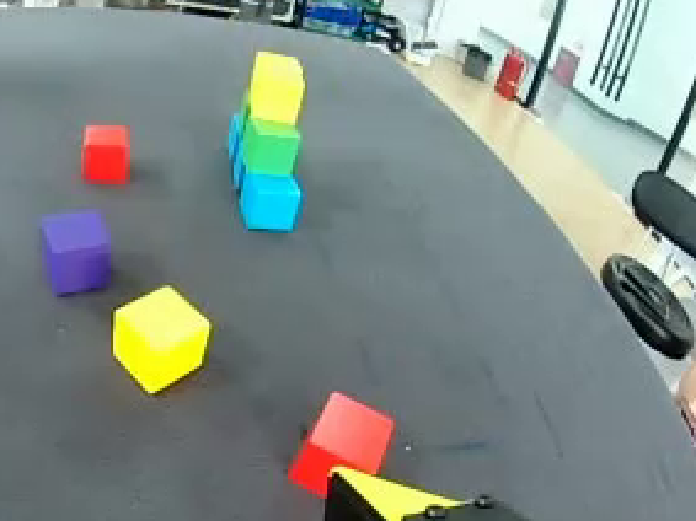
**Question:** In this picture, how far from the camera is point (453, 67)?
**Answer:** 4596 mm.

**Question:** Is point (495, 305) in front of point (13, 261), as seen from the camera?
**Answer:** No.

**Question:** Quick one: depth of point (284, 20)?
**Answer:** 3580 mm.

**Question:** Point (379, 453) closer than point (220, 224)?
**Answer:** Yes.

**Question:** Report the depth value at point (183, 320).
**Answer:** 210 mm.

